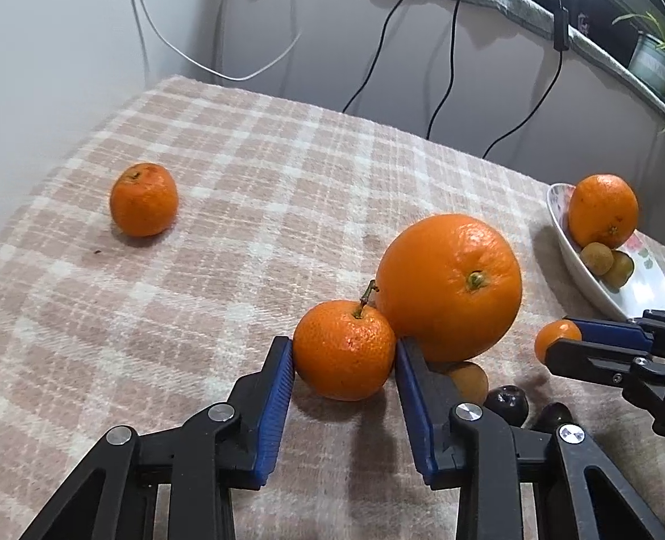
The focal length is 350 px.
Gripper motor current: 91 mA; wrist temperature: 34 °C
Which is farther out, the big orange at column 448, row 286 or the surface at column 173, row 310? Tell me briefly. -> The surface at column 173, row 310, by depth.
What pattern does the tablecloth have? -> Beige and white checks
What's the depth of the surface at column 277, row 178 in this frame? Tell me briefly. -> About 222 millimeters.
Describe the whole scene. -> A black and blue gripper holds a small orange fruit above a checked cloth, with a larger orange just behind it and another small one off to the left. On the right, a second gripper holds a tiny orange fruit near a white dish with more fruit in it. Dark and brownish small round items lie on the cloth, and cables hang against the pale wall behind.
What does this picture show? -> A gripper is holding a small orange citrus fruit with a stem over a table with other fruit on it.
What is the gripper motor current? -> The gripper motor current is 91 mA.
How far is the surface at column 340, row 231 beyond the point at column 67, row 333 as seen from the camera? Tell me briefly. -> The surface at column 340, row 231 is 86 millimeters farther back.
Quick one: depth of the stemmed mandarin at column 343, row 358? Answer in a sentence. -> The stemmed mandarin at column 343, row 358 sits about 108 millimeters away.
